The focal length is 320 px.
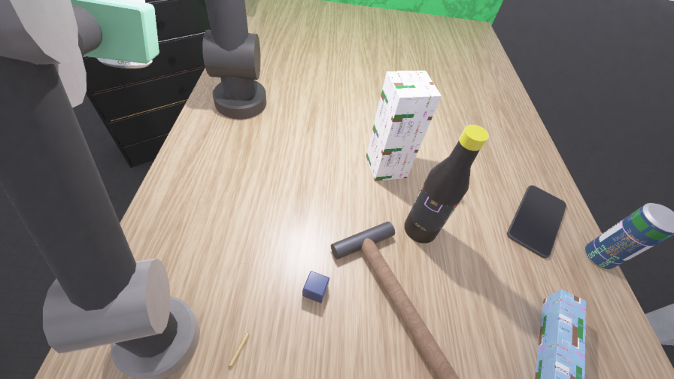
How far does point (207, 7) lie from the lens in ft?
1.862

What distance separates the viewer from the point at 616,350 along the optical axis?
485 mm

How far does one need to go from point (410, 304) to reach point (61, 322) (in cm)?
39.9

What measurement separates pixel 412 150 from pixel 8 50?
520 millimetres

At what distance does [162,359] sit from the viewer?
0.388 meters

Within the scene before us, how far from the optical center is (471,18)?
3.806 feet

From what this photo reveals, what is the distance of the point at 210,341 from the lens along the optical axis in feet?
1.434

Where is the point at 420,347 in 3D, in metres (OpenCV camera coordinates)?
(0.115, 0.217, 0.444)

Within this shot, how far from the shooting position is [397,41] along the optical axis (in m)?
1.008

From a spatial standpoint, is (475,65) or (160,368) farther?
(475,65)

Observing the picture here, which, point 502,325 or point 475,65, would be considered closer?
point 502,325

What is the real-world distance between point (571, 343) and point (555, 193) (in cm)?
33.7

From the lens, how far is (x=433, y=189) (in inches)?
18.41

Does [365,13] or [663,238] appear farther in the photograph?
[365,13]

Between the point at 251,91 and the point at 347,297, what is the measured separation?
47.9 cm

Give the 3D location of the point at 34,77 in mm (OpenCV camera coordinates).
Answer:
(-191, -71, 204)

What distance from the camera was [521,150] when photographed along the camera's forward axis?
747 mm
